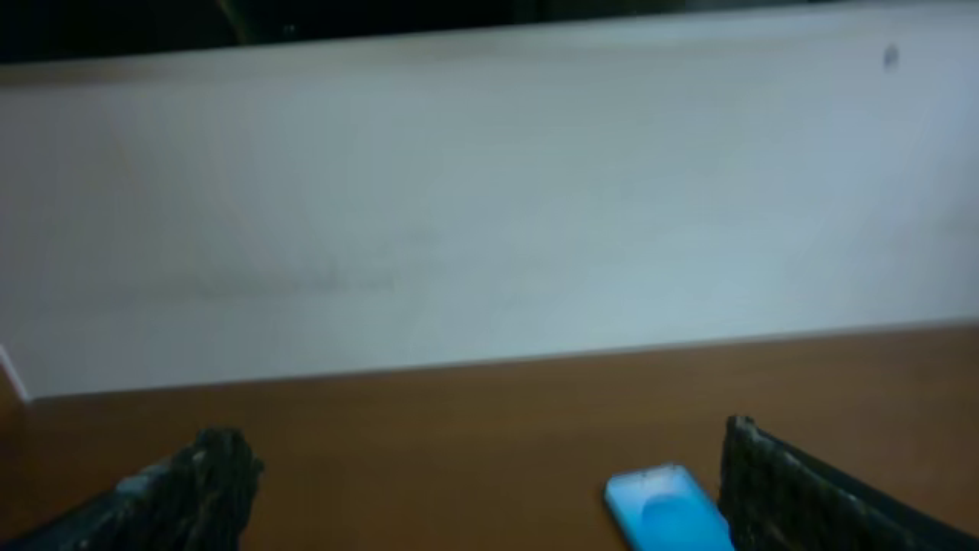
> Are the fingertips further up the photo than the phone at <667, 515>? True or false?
true
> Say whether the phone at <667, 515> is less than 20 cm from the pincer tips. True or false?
false
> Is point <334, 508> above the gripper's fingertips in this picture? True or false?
false
